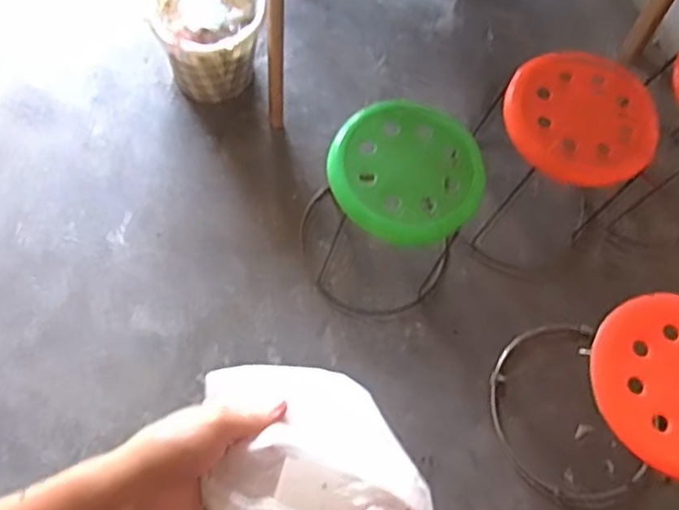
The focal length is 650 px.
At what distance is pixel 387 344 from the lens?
1.499 meters

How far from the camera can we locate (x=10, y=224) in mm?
1474

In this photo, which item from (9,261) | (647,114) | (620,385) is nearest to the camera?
(620,385)

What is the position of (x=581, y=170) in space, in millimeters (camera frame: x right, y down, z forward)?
(428, -155, 1194)

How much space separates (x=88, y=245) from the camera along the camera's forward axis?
1.487 m

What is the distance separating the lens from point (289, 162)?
158.5 cm

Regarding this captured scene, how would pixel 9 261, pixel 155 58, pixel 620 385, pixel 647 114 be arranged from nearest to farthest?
pixel 620 385 < pixel 647 114 < pixel 9 261 < pixel 155 58

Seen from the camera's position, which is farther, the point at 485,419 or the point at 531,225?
the point at 531,225

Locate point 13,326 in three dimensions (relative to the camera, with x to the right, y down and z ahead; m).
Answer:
(-0.729, 0.160, 1.413)

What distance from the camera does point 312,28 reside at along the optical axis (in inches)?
65.63

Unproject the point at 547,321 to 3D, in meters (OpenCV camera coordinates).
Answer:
(0.453, 0.140, 1.504)

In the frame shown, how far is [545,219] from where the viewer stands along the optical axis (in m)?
1.635

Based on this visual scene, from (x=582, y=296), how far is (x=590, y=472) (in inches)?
15.91

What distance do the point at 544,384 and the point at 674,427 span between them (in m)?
0.409

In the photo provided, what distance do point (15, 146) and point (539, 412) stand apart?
1367 millimetres

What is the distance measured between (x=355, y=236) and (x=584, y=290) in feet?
1.871

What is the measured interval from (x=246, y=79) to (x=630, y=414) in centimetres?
107.7

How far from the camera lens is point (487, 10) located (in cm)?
175.6

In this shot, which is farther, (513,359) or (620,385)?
(513,359)

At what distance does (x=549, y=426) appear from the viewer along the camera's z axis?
1.467 m

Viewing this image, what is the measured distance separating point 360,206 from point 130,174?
0.673m

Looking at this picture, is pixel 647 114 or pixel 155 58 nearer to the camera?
pixel 647 114

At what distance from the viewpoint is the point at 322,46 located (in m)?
1.660
